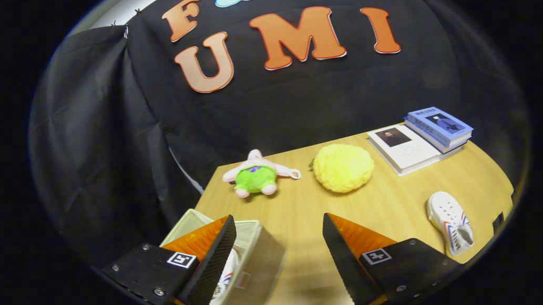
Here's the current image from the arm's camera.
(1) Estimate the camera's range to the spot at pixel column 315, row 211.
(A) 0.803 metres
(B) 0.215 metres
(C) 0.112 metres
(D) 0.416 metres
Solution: (D)
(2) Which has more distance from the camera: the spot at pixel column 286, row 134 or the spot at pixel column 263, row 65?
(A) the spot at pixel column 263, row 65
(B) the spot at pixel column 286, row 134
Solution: (B)
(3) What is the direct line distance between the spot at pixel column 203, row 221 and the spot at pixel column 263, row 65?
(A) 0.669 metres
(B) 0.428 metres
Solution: (A)
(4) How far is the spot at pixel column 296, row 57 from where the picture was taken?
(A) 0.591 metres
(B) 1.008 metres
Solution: (A)
